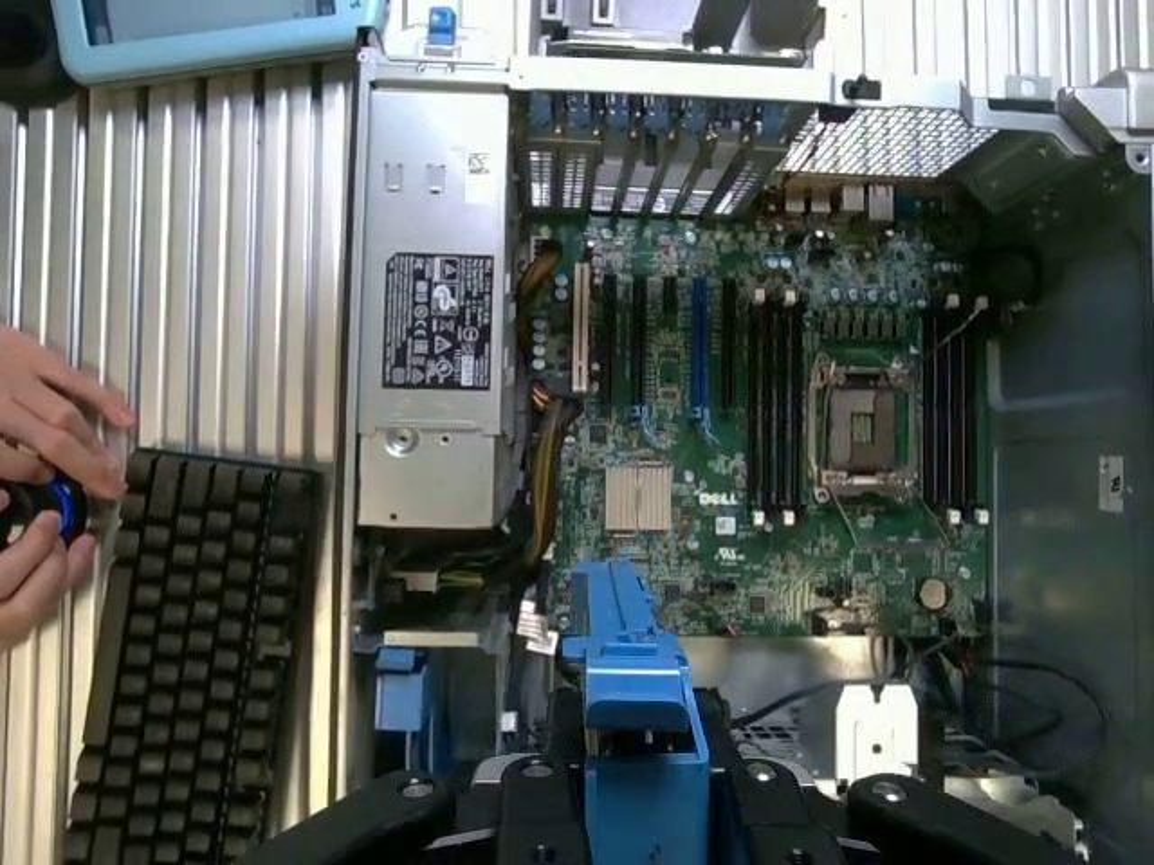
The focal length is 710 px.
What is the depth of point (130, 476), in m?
0.460
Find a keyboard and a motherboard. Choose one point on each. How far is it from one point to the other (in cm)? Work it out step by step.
Keyboard: pixel (210, 575), depth ~ 45.5 cm
Motherboard: pixel (779, 451), depth ~ 48.8 cm
Gap across the image ~ 38.5 cm
Depth gap = 48.8 - 45.5 = 3.3 cm
Distance = sqrt(gap across the image**2 + depth gap**2) = sqrt(38.5**2 + 3.3**2) = 38.6 cm
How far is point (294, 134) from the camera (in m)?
0.504
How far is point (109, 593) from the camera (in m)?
0.455
